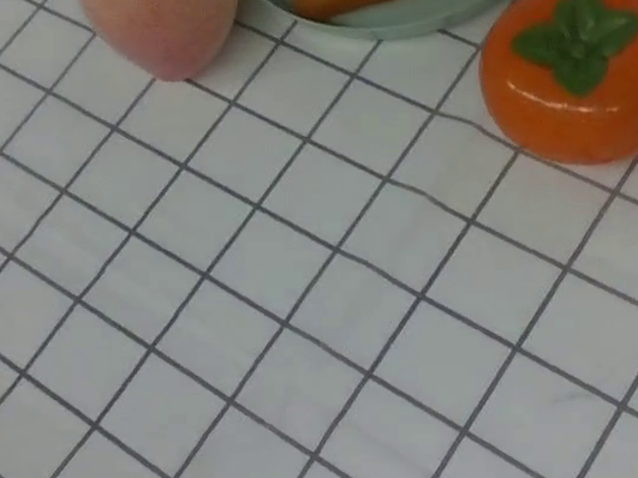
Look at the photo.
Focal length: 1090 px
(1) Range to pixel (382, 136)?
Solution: Roughly 50.8 centimeters.
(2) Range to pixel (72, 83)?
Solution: Roughly 59.0 centimeters.
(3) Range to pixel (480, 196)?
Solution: Roughly 47.7 centimeters.
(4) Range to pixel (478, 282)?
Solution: Roughly 45.9 centimeters.
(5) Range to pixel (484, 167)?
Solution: Roughly 48.2 centimeters.
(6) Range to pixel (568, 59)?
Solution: Roughly 42.6 centimeters.
